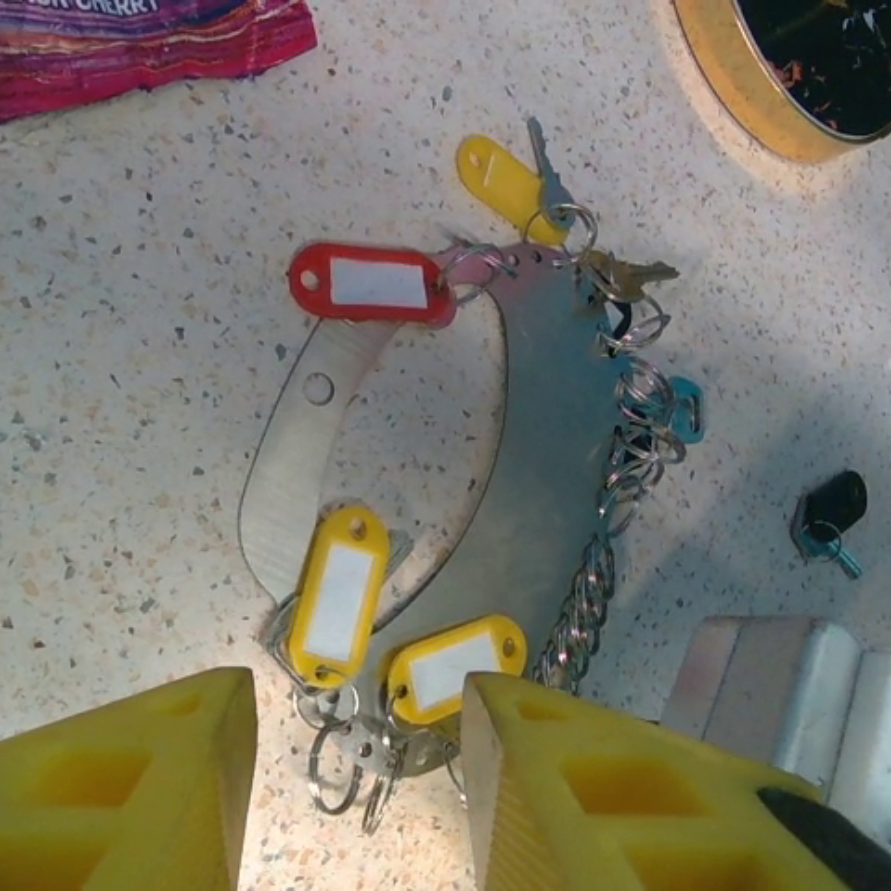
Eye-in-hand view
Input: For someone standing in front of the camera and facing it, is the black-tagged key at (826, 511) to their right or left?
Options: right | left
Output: left
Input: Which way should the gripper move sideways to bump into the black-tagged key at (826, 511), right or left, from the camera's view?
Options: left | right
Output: right
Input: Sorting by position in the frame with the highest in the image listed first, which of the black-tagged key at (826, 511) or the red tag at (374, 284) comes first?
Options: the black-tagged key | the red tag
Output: the red tag
